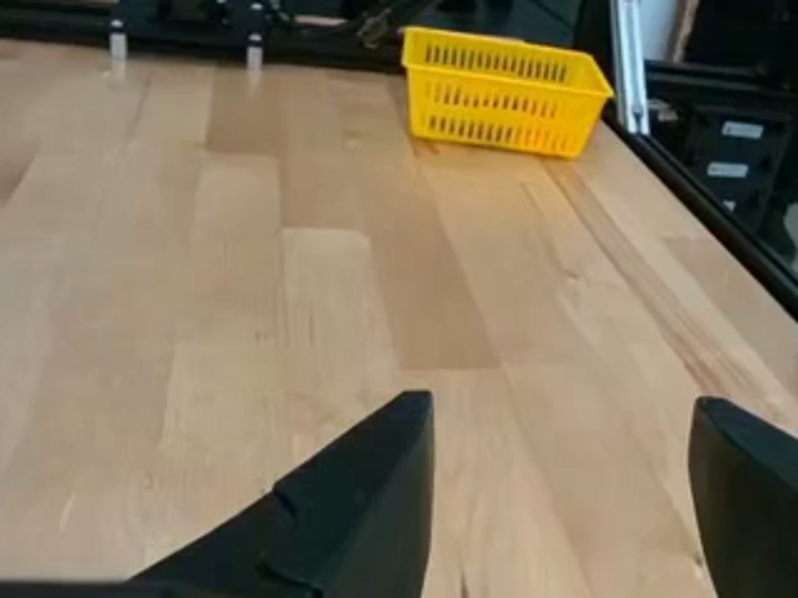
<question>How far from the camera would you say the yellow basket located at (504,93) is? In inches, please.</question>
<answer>22.9 inches, roughly.</answer>
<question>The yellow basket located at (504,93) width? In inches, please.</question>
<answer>Around 5.5 inches, I'd say.</answer>
